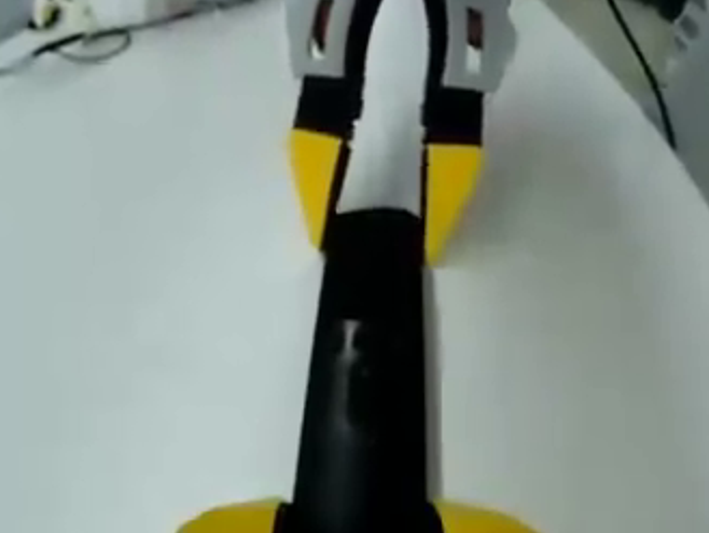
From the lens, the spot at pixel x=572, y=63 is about 14 in away.
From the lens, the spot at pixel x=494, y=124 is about 11 in away.
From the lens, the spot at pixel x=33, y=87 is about 17 in away.
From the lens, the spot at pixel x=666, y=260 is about 7 in away.
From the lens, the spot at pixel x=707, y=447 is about 5 in away.
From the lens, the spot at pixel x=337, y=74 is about 6 in away.
